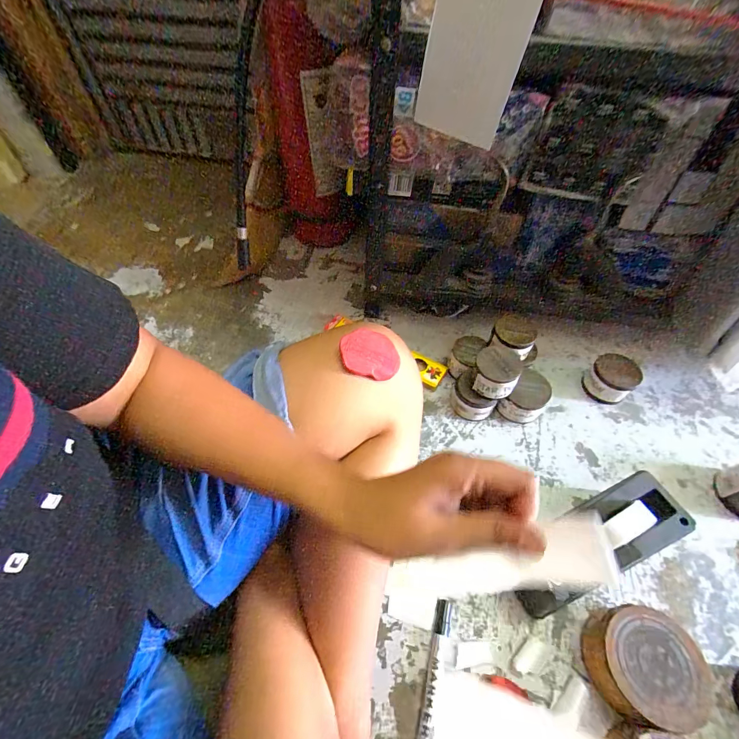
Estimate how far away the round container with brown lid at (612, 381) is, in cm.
60.7
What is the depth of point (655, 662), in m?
0.363
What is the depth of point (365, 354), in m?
0.355
